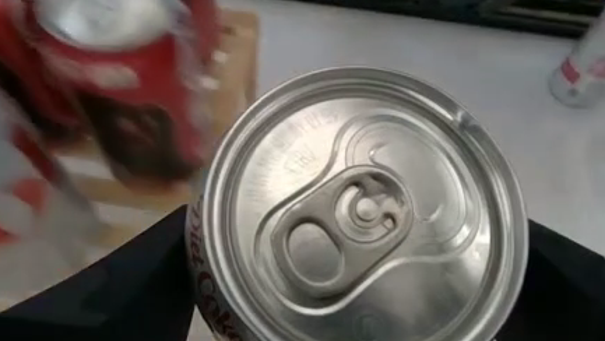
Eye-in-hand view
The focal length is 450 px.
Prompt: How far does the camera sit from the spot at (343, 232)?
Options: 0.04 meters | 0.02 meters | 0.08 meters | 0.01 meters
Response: 0.08 meters

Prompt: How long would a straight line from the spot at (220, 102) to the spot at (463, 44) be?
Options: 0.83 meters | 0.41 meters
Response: 0.41 meters

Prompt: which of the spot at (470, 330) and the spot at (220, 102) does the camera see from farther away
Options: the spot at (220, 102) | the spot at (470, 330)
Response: the spot at (220, 102)

